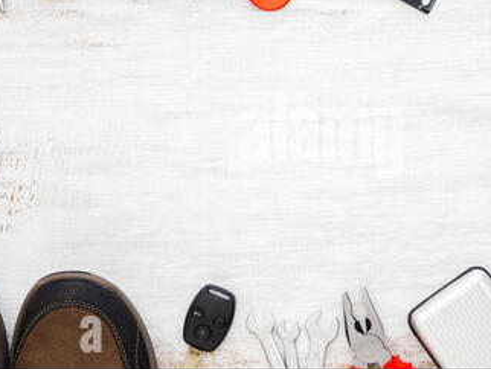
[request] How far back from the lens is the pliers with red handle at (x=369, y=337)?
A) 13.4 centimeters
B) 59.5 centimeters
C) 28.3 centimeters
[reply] B) 59.5 centimeters
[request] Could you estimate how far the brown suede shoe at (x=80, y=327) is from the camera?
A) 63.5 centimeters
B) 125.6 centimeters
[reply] A) 63.5 centimeters
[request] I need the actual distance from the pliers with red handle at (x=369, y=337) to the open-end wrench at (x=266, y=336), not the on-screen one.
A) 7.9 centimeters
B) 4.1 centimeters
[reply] A) 7.9 centimeters
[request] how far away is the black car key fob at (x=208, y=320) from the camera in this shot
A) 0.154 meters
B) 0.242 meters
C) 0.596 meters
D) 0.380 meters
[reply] C) 0.596 meters
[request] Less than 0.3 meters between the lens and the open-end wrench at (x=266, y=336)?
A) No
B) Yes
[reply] A) No
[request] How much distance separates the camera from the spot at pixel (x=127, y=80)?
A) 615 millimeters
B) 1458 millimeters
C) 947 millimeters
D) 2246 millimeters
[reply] A) 615 millimeters
